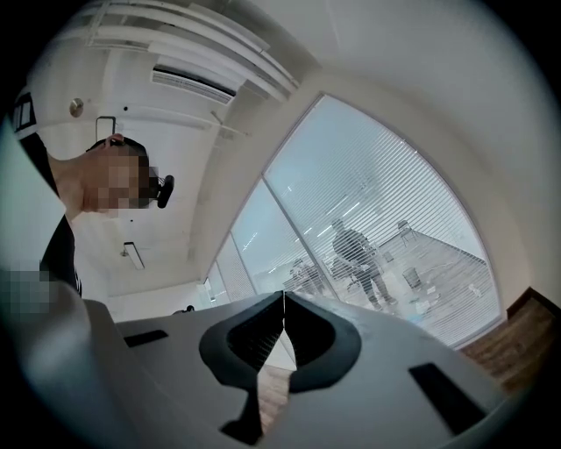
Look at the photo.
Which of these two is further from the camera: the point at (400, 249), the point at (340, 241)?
The point at (340, 241)
